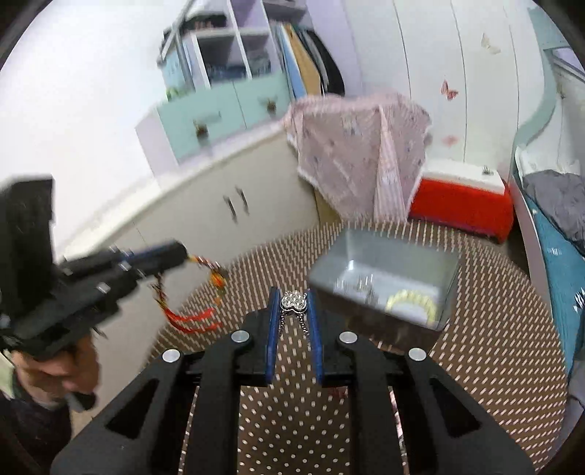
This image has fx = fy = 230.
> Which one's nearer, the spot at pixel (221, 134) or the spot at pixel (296, 273)?
spot at pixel (296, 273)
> What is the true 3D distance from the spot at pixel (255, 229) to the spot at pixel (277, 209)? Measure in cm.
15.9
> The spot at pixel (154, 351) — depth? Measure in cm.
25.1
> How far is the spot at pixel (367, 79) from where the picture was taken? Measure in cm.
121.4
